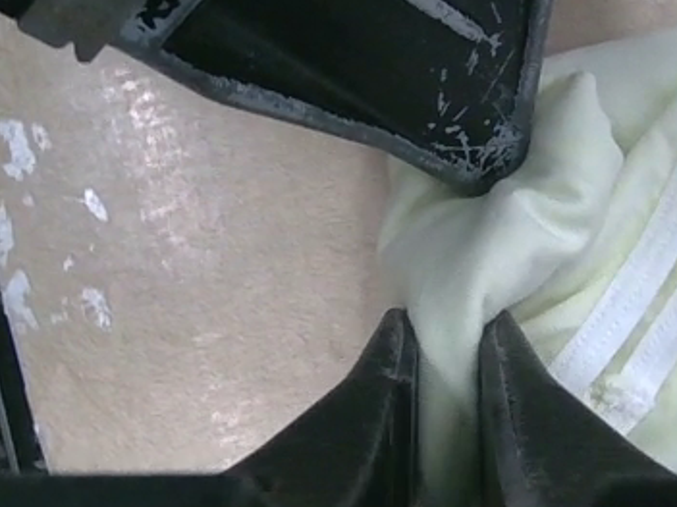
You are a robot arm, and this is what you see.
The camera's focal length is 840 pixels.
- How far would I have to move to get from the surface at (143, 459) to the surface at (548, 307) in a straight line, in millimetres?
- Approx. 87 mm
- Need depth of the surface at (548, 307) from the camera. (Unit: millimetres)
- Approx. 151 mm
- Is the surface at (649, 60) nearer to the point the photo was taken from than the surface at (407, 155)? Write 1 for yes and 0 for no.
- 0
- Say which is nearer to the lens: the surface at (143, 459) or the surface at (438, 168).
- The surface at (438, 168)
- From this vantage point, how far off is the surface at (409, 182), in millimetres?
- Approx. 158 mm
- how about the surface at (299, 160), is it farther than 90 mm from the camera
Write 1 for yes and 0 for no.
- 1
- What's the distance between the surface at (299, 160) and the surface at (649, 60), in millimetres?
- Approx. 73 mm
